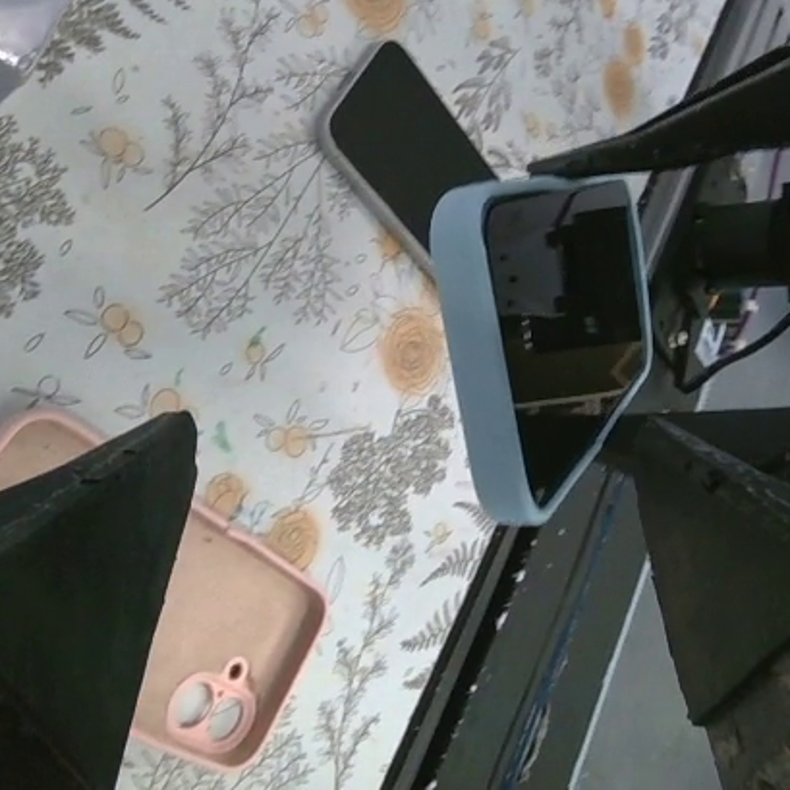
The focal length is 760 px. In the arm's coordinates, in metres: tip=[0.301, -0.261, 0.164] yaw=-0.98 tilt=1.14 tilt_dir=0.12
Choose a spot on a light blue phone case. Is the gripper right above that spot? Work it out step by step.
Light blue phone case: pixel (460, 257)
Going straight down, the gripper lands at: (99, 410)
Error right in the image ≈ 0.006 m
Error up in the image ≈ 0.034 m
Image right, in the arm's axes = (cos(yaw), sin(yaw)) = (cos(-0.98), sin(-0.98)) = (0.557, -0.830)
Image up, in the arm's axes = (-sin(yaw), cos(yaw)) = (0.830, 0.557)
Move = error right · image right + error up · image up = 0.006 · (0.557, -0.830) + 0.034 · (0.830, 0.557) = (0.032, 0.014) m
Target = tip + move = (0.301, -0.261) + (0.032, 0.014) = (0.333, -0.247) m
Length of the move = √(0.032² + 0.014²) = 0.035 m
Lined up (within 0.02 m)? 0.035 ≥ 0.02, so no
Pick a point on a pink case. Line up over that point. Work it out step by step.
Pink case: pixel (242, 624)
Going straight down, the gripper lands at: (99, 410)
Error right in the image ≈ 0.058 m
Error up in the image ≈ -0.084 m
Image right, in the arm's axes = (cos(yaw), sin(yaw)) = (cos(-0.98), sin(-0.98)) = (0.557, -0.830)
Image up, in the arm's axes = (-sin(yaw), cos(yaw)) = (0.830, 0.557)
Move = error right · image right + error up · image up = 0.058 · (0.557, -0.830) + (-0.084) · (0.830, 0.557) = (-0.037, -0.095) m
Target = tip + move = (0.301, -0.261) + (-0.037, -0.095) = (0.264, -0.356) m
Length of the move = √((-0.037)² + (-0.095)²) = 0.102 m
Lined up already (within 0.02 m)? 0.102 ≥ 0.02, so no
